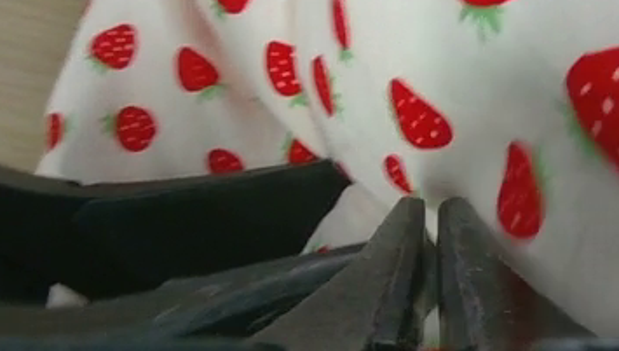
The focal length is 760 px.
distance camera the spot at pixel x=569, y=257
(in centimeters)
10.6 cm
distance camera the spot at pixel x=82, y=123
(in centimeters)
28.8 cm
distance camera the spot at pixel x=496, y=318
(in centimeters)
8.5 cm
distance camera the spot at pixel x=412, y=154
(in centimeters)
14.6 cm
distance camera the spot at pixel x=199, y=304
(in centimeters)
15.6 cm
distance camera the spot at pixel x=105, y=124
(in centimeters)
28.4 cm
